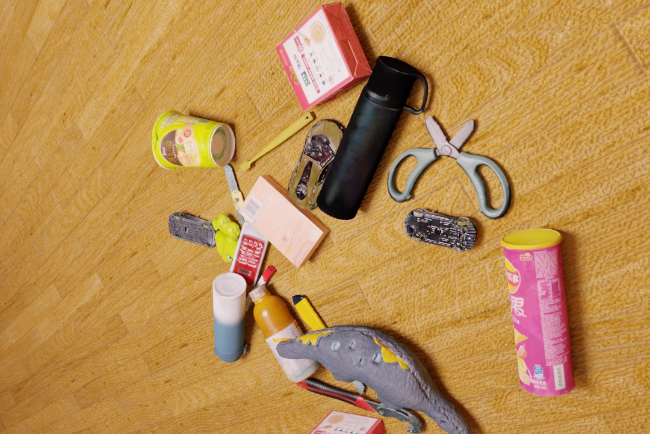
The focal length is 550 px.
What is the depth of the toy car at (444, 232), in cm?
79.8
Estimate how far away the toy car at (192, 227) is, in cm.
113.9
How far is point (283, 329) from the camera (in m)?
1.007
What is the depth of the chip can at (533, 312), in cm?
72.5
